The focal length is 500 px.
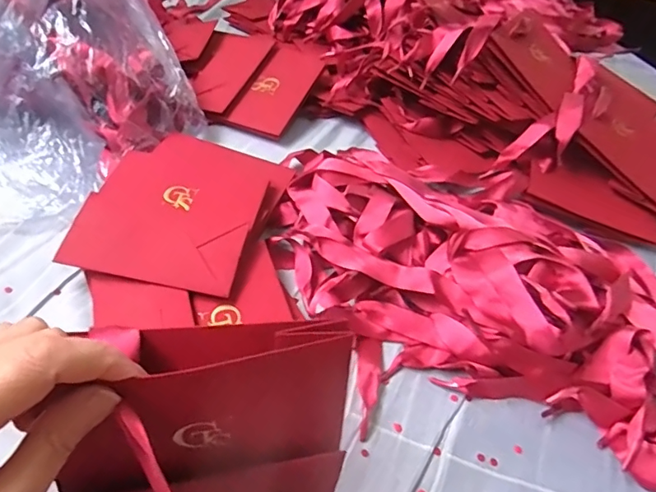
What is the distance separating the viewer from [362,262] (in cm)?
40.6

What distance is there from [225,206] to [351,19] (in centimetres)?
40.1

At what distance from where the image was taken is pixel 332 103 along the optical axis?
594 mm

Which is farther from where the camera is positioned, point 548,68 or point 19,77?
point 548,68

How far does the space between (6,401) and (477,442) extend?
0.29m

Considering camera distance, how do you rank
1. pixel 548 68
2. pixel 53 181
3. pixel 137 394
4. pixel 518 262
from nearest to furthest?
pixel 137 394
pixel 518 262
pixel 53 181
pixel 548 68

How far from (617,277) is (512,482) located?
0.18 metres

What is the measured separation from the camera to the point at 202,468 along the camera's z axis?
23.4 centimetres

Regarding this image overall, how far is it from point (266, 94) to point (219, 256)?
279mm

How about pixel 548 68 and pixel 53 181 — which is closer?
pixel 53 181

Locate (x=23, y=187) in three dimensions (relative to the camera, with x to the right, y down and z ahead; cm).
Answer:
(-27.9, -5.4, 44.2)

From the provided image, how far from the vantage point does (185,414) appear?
21.6 cm

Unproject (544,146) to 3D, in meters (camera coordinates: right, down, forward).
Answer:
(0.223, -0.103, 0.530)

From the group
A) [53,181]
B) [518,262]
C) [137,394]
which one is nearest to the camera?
[137,394]

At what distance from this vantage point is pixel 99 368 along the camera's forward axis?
0.597ft

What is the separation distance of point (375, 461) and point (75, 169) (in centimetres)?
35.6

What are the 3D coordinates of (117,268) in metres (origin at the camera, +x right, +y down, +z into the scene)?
(-0.163, 0.018, 0.378)

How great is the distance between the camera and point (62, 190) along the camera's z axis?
17.19 inches

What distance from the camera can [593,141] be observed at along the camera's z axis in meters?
0.52

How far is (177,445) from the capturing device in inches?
8.90

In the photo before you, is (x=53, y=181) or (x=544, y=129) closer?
(x=53, y=181)

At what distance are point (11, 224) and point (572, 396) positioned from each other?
464 millimetres

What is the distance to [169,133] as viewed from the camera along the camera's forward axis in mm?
513
